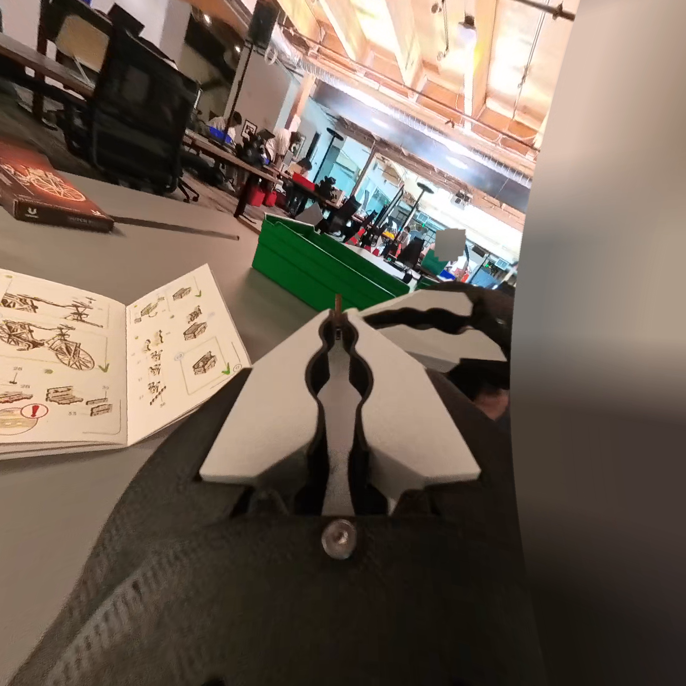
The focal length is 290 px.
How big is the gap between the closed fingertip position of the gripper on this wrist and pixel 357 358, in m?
0.054

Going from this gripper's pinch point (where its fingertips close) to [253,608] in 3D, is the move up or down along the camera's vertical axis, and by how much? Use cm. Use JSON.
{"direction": "down", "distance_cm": 5.4}

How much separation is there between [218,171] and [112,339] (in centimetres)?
516.7

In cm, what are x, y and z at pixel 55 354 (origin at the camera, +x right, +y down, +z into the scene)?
(-19.1, 0.8, 19.1)

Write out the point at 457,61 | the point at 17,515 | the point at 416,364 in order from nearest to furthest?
the point at 416,364
the point at 17,515
the point at 457,61

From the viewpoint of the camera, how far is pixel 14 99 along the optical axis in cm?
317.6

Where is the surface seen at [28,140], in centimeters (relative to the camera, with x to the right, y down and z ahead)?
(-264.1, -169.9, 241.6)

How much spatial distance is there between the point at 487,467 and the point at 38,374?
9.58 inches

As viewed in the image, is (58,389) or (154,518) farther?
(58,389)

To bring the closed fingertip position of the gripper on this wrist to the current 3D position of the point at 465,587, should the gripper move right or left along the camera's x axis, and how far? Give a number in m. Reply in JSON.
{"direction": "right", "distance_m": 0.019}

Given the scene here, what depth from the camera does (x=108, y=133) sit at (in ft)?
5.107

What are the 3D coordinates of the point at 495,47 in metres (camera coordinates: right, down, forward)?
(1.984, -3.841, 3.739)

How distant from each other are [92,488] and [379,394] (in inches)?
6.70

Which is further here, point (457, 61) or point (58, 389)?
point (457, 61)

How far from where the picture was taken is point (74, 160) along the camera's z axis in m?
2.556

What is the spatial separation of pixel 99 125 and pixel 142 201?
5.199 feet

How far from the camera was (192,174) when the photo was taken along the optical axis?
479.8cm

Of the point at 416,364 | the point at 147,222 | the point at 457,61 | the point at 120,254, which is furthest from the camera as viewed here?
the point at 457,61

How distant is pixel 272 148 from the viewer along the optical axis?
4.376 meters

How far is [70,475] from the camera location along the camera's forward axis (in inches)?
6.02

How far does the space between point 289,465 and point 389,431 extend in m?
0.026

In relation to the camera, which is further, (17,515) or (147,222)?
(147,222)

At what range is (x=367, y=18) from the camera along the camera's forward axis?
180.61 inches

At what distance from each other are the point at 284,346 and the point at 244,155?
145.91 inches

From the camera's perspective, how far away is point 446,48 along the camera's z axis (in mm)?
4074

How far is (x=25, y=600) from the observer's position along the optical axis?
0.113 metres

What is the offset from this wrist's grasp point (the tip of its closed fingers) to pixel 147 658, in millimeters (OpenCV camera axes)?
(-26, 57, -114)
